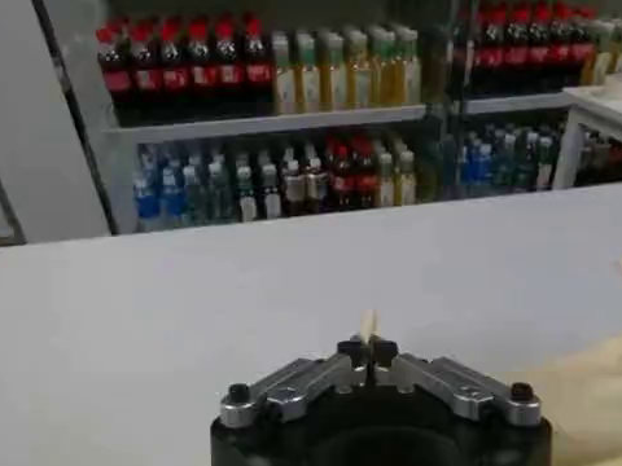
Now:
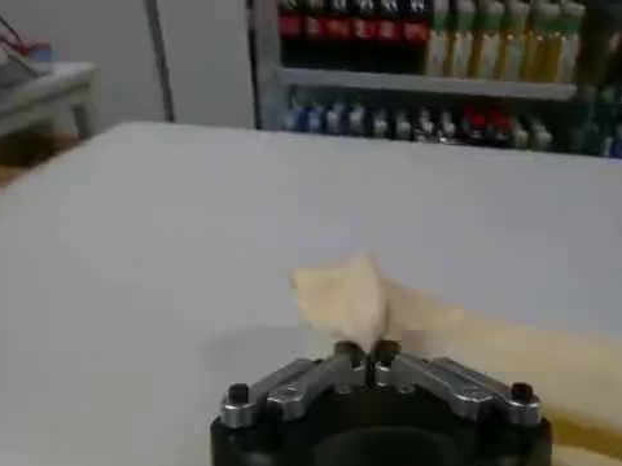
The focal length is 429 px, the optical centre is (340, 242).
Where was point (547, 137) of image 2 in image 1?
[410, 156]
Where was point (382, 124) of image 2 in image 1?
[245, 170]
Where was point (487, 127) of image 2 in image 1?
[352, 155]
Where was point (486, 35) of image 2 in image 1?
[332, 67]
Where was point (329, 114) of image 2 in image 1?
[186, 169]
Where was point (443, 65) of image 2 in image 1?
[295, 101]
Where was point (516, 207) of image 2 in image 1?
[387, 290]
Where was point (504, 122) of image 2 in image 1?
[368, 147]
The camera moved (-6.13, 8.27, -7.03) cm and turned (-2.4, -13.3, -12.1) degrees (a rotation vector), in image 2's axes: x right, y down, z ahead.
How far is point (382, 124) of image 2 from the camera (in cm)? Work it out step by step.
Same point in image 1: (245, 170)
Lens distortion: small
With the camera's turn undone = (245, 170) rotated by (2.4, 13.3, 12.1) degrees = (364, 145)
Disparity in y = 145 - 124 = 21 px
Pixels from centre = 145 - 242 = -97 px
Depth = (focal length × move down - pixels from centre × move ahead) / disparity = (429 × 8.27 - (-97) × (-7.03)) / 21 = (3547.83 - 681.91) / 21 = 2865.92 / 21 = 136.5 cm
